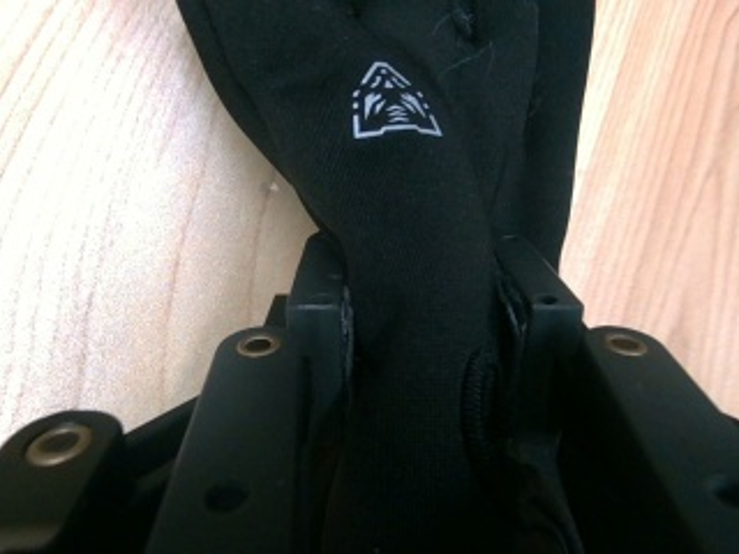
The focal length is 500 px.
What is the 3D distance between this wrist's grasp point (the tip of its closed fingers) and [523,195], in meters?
0.03

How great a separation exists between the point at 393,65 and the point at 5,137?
0.286ft

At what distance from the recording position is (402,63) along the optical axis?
0.10 metres

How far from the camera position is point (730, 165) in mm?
149

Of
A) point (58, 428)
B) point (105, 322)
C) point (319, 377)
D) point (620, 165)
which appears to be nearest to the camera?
point (58, 428)

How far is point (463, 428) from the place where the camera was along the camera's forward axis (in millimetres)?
82

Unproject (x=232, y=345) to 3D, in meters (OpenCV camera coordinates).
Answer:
(-0.021, 0.010, 0.077)

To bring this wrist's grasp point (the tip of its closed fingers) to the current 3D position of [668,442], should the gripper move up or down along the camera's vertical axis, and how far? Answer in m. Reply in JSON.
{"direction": "down", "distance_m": 0.017}

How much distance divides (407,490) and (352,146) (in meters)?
0.06

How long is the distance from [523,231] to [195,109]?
83mm

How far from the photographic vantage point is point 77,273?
109 millimetres

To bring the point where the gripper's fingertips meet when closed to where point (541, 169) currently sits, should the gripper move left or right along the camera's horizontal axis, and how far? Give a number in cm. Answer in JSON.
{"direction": "right", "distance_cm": 2.8}

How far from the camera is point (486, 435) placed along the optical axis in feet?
0.27

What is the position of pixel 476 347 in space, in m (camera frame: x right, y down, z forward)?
(0.018, 0.012, 0.084)

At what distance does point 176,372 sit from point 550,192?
93mm

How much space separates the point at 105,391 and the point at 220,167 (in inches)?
2.18

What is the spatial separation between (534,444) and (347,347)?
0.04 meters

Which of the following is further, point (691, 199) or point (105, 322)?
point (691, 199)

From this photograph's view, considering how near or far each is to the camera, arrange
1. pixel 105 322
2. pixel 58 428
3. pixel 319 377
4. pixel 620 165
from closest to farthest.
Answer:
pixel 58 428, pixel 319 377, pixel 105 322, pixel 620 165

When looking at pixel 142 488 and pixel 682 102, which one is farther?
pixel 682 102

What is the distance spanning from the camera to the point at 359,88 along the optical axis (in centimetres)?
9.4

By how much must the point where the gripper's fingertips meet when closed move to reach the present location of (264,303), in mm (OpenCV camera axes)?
(-36, 4, 3)

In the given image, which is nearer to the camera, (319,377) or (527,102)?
(319,377)

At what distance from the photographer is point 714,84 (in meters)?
0.15

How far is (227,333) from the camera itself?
112 mm

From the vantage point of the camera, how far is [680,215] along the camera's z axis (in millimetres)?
141

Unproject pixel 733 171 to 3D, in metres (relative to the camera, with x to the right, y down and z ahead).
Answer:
(0.110, -0.032, 0.148)
